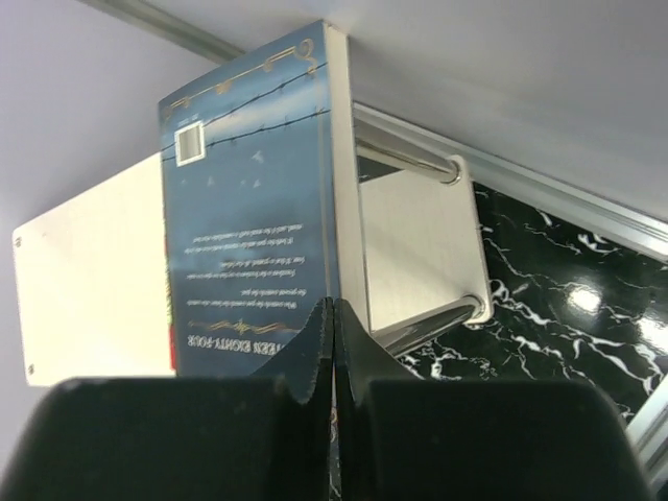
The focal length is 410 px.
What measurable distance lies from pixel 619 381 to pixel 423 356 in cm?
23.3

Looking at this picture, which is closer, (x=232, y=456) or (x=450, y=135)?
(x=232, y=456)

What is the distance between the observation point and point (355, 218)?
221 millimetres

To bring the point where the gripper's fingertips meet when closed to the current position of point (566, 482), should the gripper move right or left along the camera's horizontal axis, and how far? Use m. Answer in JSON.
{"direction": "right", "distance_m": 0.018}

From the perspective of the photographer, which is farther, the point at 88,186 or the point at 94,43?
the point at 88,186

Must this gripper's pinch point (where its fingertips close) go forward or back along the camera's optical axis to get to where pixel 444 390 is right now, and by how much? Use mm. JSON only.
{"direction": "back", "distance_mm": 116}

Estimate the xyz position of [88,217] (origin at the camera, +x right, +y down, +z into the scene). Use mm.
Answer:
(-253, -38, 410)

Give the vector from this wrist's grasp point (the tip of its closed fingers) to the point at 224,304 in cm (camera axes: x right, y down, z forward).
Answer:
(-6.7, 1.1, 10.0)

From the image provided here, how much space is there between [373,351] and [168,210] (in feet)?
0.752

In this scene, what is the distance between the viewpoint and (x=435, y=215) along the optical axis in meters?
0.500

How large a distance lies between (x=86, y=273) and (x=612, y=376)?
0.579 meters

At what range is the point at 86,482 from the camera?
0.095 ft

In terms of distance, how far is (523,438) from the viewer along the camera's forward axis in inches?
1.20

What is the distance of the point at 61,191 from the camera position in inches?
21.92

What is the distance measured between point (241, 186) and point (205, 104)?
63 millimetres

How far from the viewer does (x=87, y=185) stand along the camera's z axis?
0.579m

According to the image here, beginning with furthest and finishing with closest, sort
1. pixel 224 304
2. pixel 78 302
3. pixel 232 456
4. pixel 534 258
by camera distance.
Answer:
pixel 534 258 → pixel 78 302 → pixel 224 304 → pixel 232 456

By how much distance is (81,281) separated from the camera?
0.419m

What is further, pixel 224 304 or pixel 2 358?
pixel 2 358

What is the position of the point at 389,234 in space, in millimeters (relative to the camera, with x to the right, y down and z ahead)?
(67, -27, 534)

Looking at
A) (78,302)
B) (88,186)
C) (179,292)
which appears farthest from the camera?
(88,186)

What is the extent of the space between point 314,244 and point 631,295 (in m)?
0.409

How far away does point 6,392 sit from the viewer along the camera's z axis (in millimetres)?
630

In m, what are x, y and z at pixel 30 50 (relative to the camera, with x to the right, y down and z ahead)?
(-0.352, -0.234, 0.463)

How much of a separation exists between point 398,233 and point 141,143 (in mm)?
407

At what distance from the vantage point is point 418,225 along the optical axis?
512mm

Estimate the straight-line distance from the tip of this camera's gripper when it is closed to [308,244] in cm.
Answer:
7.2
